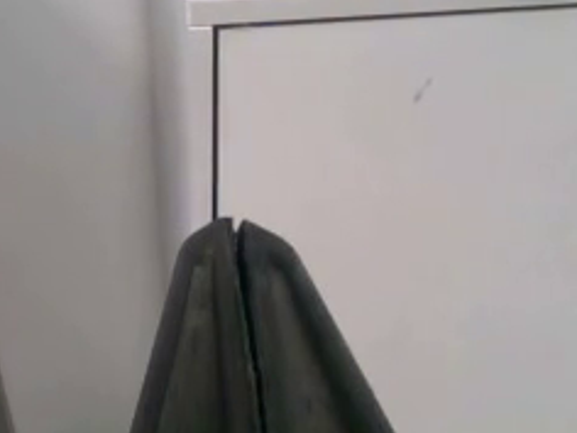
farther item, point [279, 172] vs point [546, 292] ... point [546, 292]
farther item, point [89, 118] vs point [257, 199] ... point [89, 118]
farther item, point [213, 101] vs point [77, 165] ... point [77, 165]
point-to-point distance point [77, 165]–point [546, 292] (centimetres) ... 21.5
